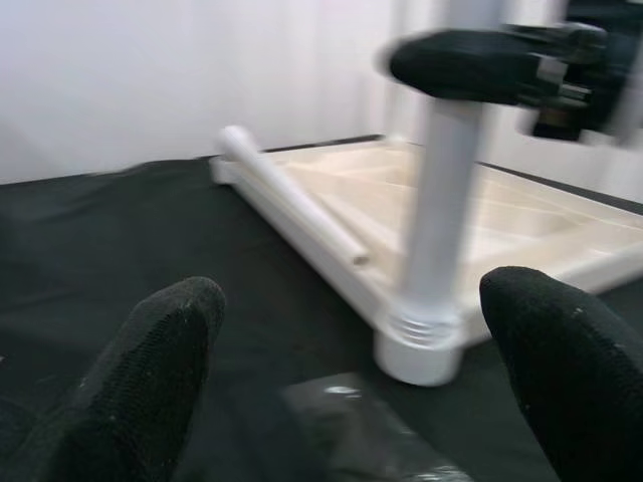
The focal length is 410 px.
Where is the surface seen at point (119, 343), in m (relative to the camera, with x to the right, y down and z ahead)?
(-0.035, 0.017, 0.068)

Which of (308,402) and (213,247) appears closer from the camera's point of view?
(308,402)

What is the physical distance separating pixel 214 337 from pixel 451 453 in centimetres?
16.8

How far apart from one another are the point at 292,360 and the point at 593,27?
0.226 meters

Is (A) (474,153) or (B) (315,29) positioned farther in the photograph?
(B) (315,29)

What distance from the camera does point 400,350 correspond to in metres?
0.220

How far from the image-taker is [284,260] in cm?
37.9

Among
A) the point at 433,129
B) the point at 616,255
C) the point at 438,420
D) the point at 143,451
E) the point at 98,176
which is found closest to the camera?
the point at 143,451

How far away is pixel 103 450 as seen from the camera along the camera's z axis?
0.180ft

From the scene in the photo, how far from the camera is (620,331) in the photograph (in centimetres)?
6.7

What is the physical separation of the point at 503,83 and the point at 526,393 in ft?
0.380

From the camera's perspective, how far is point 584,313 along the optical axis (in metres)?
0.072

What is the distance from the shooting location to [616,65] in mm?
146

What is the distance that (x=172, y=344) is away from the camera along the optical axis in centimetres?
7.2

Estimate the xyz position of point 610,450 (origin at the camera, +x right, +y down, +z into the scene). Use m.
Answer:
(0.044, 0.033, 0.063)

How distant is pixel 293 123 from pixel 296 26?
173mm

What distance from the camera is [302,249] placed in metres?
0.375

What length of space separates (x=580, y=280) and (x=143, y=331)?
1.112ft

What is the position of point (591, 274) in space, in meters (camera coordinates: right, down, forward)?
(0.211, 0.028, 0.323)

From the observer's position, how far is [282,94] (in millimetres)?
779

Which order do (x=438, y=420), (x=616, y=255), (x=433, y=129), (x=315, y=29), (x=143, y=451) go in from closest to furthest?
(x=143, y=451) < (x=433, y=129) < (x=438, y=420) < (x=616, y=255) < (x=315, y=29)

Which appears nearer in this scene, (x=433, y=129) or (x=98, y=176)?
(x=433, y=129)

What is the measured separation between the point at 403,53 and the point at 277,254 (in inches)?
10.02
